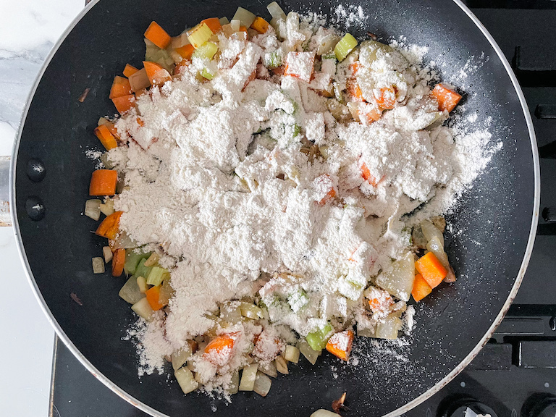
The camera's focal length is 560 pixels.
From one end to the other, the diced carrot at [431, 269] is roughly 1.7 centimeters.
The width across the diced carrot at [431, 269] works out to 1.2 centimeters.
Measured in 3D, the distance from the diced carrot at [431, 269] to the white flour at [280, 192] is 9.4 centimeters.
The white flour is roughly 17.5 centimeters across.
